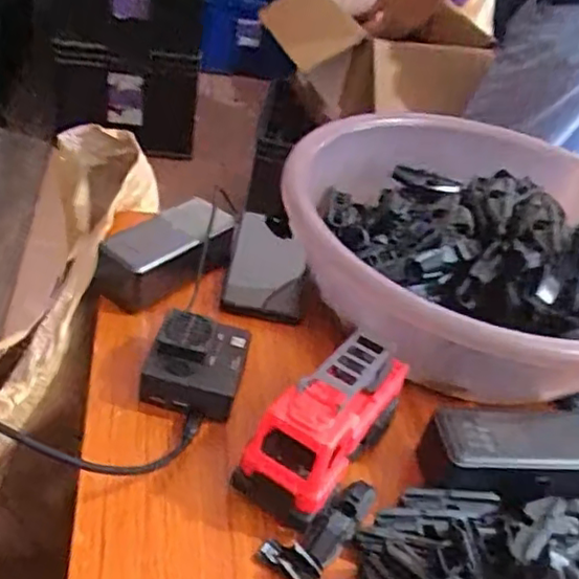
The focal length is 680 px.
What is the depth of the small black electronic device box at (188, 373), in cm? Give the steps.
Edge pixels: (205, 316), (178, 410)
Actual size ≈ 7.5 cm
Size in pixels = sqrt((205 - 178)^2 + (410 - 316)^2) = 98 px
Distance = focal length * actual size / size in pixels = 680 * 7.5 / 98 = 52.0 cm
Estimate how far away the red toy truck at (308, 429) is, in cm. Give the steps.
Edge pixels: (386, 348), (254, 503)
Actual size ≈ 14.0 cm
Size in pixels = sqrt((386 - 254)^2 + (503 - 348)^2) = 204 px
Distance = focal length * actual size / size in pixels = 680 * 14.0 / 204 = 46.7 cm
